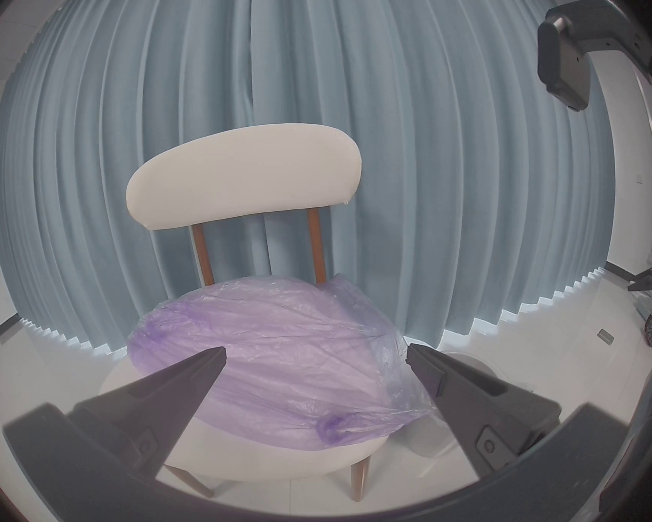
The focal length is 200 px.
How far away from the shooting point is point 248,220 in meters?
0.487

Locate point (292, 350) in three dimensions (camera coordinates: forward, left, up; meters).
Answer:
(0.226, 0.040, -0.109)

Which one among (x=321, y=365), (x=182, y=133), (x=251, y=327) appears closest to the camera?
(x=321, y=365)

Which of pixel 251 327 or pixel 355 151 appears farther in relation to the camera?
pixel 355 151

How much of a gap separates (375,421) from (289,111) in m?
0.643

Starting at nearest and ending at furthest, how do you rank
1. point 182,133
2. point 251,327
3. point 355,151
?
point 251,327
point 355,151
point 182,133

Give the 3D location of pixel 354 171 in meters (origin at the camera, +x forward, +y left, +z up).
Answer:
(0.320, -0.050, 0.155)

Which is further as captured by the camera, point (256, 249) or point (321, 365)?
point (256, 249)

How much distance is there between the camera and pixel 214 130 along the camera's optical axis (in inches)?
16.49

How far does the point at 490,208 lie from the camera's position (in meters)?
0.550

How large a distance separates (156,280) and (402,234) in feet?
2.545

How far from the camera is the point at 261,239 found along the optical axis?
1.649ft

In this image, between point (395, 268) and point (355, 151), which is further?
point (395, 268)

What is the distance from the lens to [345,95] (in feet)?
1.517

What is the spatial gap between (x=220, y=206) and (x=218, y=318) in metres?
0.252

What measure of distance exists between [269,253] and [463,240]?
0.668 m

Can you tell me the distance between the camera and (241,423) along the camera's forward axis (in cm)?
13.1

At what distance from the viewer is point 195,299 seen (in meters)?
0.281

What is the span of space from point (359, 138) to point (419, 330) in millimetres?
716

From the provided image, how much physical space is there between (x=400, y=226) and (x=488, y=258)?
405 mm

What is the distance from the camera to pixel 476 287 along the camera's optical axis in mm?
651

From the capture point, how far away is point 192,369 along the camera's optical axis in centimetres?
6.2

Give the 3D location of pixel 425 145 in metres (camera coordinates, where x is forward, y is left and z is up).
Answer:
(0.517, -0.316, 0.356)
